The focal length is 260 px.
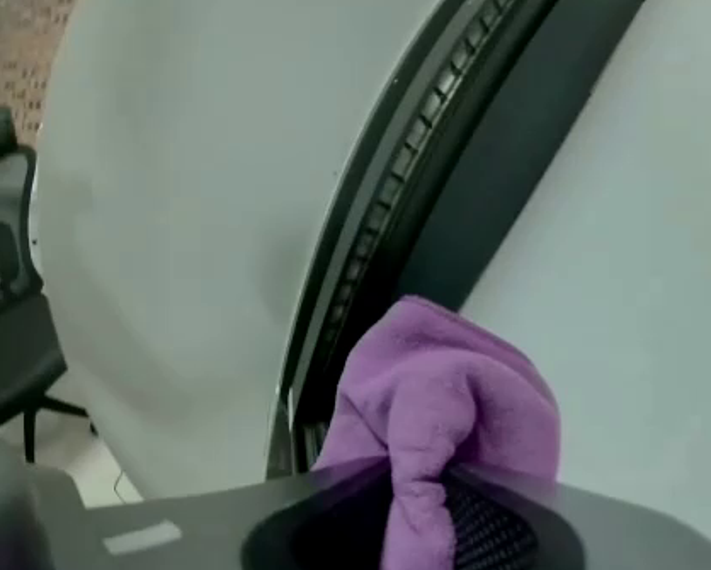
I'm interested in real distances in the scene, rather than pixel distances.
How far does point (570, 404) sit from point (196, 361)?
34.4cm

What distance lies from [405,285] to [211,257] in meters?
0.180

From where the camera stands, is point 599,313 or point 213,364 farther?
point 213,364

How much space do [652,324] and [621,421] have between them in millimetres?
43

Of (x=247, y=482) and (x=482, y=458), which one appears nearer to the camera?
(x=482, y=458)

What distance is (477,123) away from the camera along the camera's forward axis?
4.71 inches

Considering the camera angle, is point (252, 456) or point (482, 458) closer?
point (482, 458)

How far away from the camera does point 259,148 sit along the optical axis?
20.3 cm

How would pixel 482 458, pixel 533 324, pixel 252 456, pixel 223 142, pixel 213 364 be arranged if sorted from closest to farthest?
pixel 482 458 → pixel 533 324 → pixel 223 142 → pixel 213 364 → pixel 252 456

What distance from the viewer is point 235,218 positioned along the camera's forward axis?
8.82 inches

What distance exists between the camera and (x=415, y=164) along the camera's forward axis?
0.129m

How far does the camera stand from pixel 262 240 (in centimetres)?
23.7

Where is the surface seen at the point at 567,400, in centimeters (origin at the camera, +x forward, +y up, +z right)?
(8.4, -5.1, 9.6)

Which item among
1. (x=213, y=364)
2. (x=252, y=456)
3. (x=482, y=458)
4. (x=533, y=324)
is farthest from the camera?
(x=252, y=456)

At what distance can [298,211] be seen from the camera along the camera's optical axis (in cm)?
23.1

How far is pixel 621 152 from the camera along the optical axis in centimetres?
8.3

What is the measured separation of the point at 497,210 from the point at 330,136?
0.471ft

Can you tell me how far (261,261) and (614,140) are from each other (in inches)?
10.80

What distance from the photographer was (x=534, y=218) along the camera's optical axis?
0.128m

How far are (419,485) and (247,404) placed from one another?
30.6 cm

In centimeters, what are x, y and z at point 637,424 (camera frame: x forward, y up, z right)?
(5.1, -5.1, 10.7)

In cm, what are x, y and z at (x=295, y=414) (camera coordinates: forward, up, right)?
(19.5, -10.2, -5.3)

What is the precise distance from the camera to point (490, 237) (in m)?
0.153
